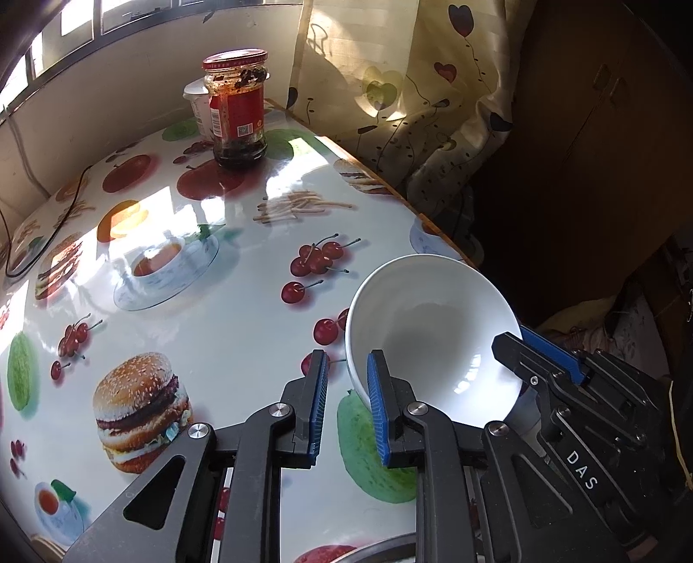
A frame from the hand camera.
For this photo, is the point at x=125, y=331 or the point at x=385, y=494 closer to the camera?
The point at x=385, y=494 is the nearer one.

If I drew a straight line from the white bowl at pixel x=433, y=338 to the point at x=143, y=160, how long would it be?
It's about 417 mm.

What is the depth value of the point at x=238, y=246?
It's 213 mm away.

